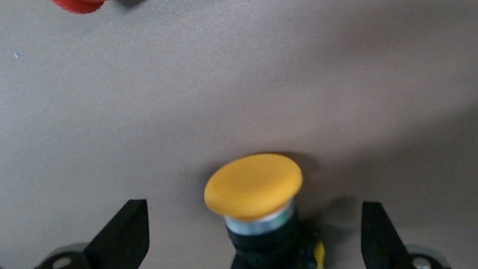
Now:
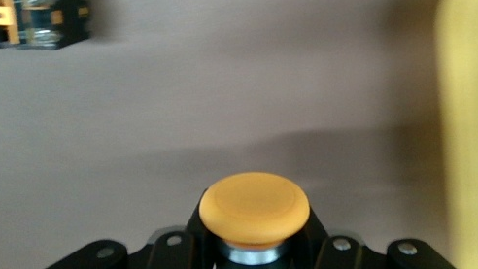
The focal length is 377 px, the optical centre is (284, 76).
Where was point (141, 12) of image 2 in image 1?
out of view
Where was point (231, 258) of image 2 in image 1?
moved
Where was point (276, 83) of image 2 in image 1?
out of view
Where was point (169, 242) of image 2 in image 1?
on the gripper
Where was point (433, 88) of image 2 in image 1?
out of view
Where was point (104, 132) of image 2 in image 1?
[293, 95]
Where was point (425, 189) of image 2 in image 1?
out of view
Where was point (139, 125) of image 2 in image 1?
[339, 74]
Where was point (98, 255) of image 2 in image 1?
on the gripper
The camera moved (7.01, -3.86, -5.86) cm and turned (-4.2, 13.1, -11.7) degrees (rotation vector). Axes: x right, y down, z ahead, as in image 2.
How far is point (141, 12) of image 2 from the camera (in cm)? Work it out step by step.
In image 1: out of view, so can't triangulate
Estimated depth ~ 19.3 cm
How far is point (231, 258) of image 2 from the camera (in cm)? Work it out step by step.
In image 1: it moved, so can't triangulate
Estimated depth ~ 12.0 cm
